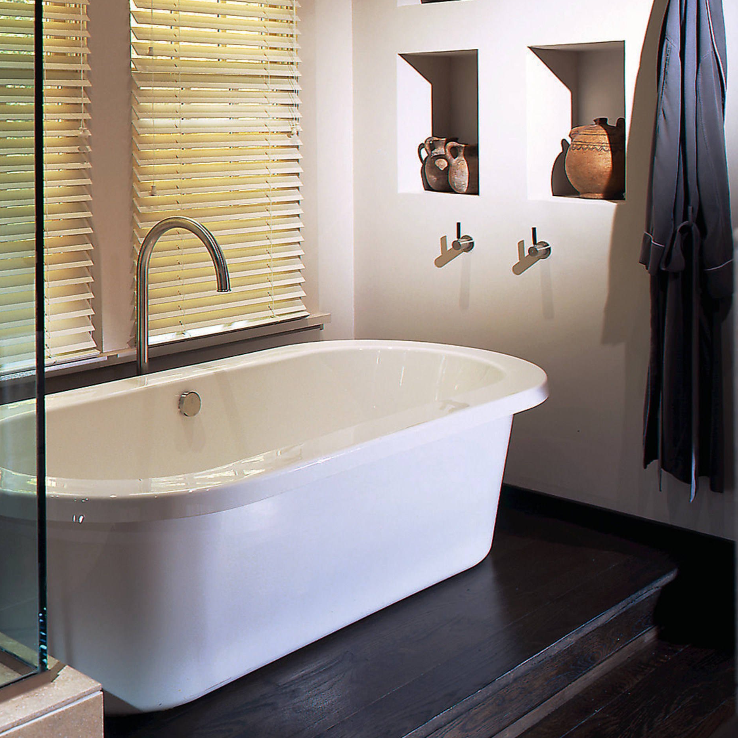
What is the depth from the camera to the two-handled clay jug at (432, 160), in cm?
405.9
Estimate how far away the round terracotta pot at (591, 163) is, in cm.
355.5
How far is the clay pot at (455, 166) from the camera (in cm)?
396.5
